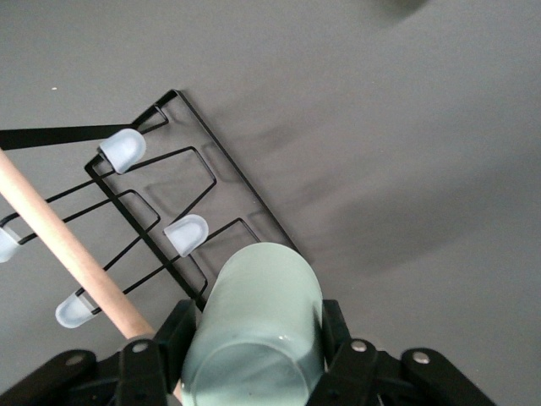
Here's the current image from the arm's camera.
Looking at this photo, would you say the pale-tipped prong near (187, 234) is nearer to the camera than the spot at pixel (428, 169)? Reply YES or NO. YES.
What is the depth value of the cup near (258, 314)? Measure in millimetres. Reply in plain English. The range from the camera to the cup near (258, 314) is 126 millimetres.
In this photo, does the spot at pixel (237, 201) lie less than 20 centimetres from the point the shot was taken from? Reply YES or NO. NO.
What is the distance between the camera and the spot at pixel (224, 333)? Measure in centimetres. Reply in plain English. The spot at pixel (224, 333) is at a depth of 12.0 centimetres.
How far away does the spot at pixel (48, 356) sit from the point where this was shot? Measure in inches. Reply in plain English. Seen from the camera, the spot at pixel (48, 356) lies at a depth of 16.3 inches.
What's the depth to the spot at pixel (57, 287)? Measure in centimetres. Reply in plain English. The spot at pixel (57, 287) lies at roughly 39.0 centimetres from the camera.
